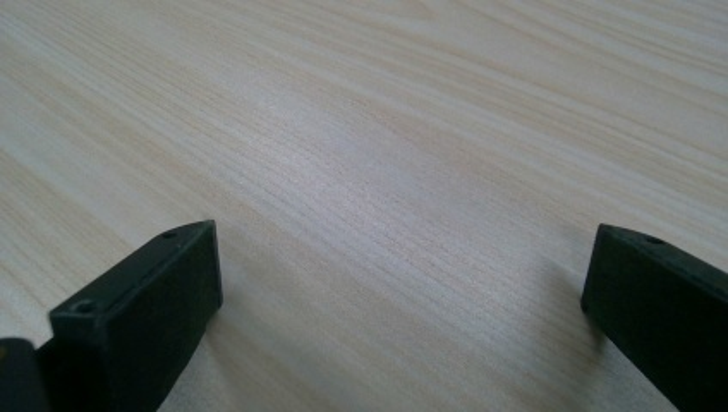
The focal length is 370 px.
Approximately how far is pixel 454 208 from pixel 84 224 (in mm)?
109

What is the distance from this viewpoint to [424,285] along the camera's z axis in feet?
0.33

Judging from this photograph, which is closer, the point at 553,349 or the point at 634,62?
the point at 553,349

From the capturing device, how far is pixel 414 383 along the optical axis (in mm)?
91

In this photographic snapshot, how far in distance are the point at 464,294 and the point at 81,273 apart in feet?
0.35

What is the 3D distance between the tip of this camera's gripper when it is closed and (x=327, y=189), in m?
0.02

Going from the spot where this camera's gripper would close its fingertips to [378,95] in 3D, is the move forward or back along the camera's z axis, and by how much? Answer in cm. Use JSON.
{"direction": "forward", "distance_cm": 1.8}

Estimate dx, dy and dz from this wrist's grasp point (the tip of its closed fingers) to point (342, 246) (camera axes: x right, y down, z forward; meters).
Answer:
(-0.015, 0.005, -0.006)

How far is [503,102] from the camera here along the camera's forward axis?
0.13m

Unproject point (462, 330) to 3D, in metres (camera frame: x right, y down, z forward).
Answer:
(0.026, 0.032, 0.096)

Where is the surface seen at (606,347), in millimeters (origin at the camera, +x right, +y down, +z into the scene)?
(62, 36, 94)

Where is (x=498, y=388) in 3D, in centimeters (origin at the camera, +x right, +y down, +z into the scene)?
(3.3, 4.4, 9.0)

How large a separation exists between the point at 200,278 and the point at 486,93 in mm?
109

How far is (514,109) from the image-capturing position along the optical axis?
0.417 feet

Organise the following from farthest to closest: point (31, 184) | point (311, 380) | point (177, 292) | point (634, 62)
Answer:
1. point (634, 62)
2. point (31, 184)
3. point (311, 380)
4. point (177, 292)

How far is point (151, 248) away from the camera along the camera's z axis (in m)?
0.07

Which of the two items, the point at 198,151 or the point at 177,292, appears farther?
the point at 198,151

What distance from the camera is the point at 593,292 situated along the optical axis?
8.9 cm

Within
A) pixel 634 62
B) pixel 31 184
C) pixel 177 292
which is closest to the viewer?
pixel 177 292

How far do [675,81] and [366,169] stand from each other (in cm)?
11.6

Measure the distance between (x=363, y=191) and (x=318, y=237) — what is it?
2.0 cm

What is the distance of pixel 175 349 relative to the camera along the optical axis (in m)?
0.07

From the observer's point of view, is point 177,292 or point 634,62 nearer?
point 177,292

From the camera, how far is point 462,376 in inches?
3.59

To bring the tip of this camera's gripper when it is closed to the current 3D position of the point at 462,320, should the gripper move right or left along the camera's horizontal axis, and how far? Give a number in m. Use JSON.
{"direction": "right", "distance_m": 0.017}

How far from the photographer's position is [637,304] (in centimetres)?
6.9

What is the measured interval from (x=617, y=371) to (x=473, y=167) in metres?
0.07
